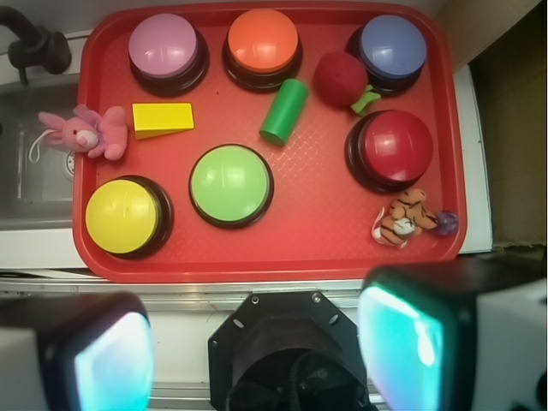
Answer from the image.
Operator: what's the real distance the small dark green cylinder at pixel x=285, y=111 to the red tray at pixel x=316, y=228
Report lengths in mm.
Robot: 122 millimetres.
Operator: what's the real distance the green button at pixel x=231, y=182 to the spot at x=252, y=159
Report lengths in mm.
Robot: 29 millimetres.
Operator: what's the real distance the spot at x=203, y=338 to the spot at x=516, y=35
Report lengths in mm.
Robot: 471 millimetres.
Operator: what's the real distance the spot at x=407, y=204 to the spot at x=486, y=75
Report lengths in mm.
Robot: 212 millimetres.
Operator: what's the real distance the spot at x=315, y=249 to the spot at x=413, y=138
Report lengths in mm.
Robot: 146 millimetres.
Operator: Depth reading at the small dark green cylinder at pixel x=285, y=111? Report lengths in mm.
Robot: 277 millimetres.
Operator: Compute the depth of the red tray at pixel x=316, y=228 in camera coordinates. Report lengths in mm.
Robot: 297 millimetres.
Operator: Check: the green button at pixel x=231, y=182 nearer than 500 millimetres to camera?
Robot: Yes.
